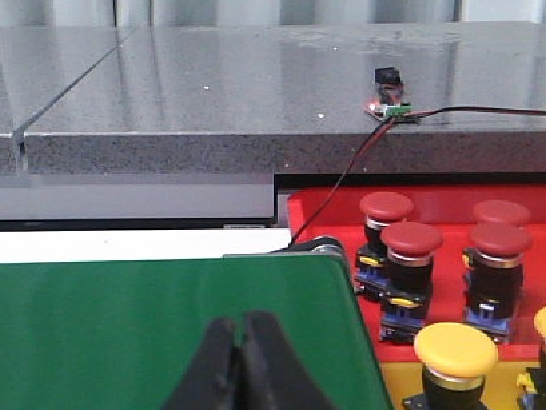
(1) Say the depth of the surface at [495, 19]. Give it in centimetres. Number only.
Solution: 119.4
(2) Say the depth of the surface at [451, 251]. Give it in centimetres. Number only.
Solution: 56.6
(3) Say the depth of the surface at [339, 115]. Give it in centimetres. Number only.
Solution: 61.4
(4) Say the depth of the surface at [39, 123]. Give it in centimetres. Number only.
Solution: 58.1
